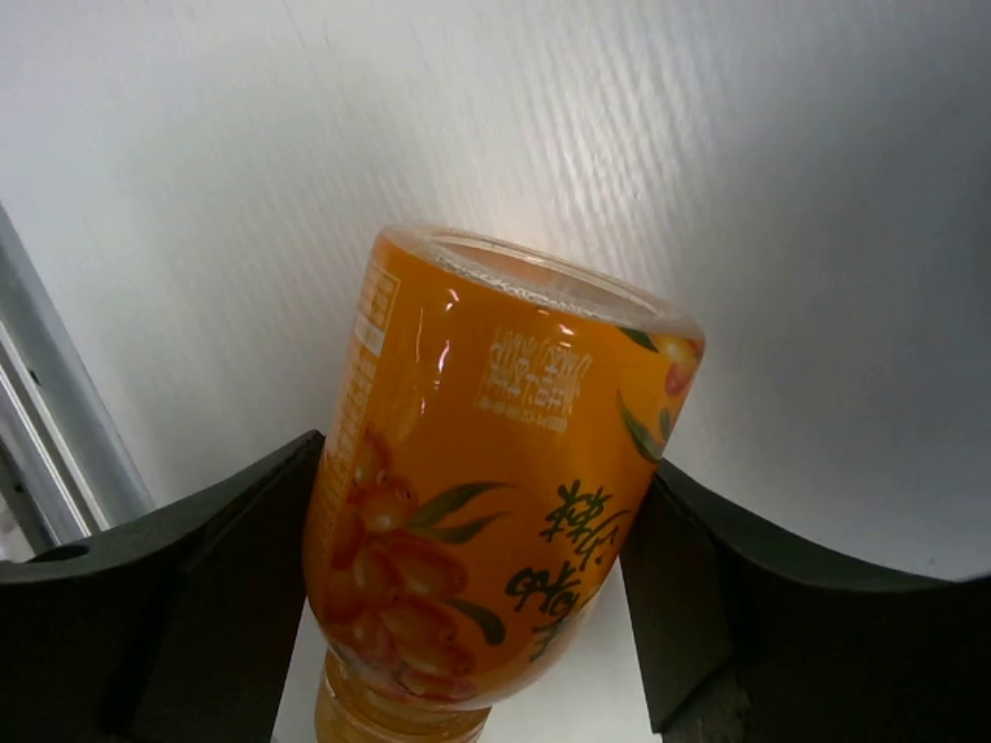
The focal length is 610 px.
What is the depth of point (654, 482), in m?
0.113
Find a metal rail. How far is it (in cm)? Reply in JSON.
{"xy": [39, 420], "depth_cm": 16.0}
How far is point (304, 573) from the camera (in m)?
0.115
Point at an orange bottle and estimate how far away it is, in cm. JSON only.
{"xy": [511, 513], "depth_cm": 9.7}
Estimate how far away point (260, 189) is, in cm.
14.8
